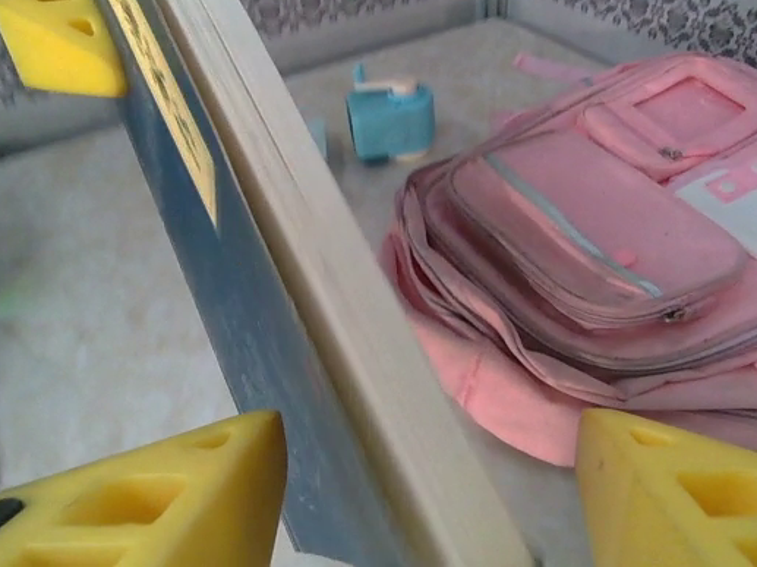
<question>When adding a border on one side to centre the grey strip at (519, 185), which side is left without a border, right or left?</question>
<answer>Left</answer>
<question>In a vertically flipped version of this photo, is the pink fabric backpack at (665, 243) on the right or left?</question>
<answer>Right</answer>
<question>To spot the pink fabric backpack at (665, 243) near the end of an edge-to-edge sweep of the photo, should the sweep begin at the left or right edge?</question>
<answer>Left</answer>
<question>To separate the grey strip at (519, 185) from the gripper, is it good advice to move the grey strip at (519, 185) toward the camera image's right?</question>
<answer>Yes</answer>
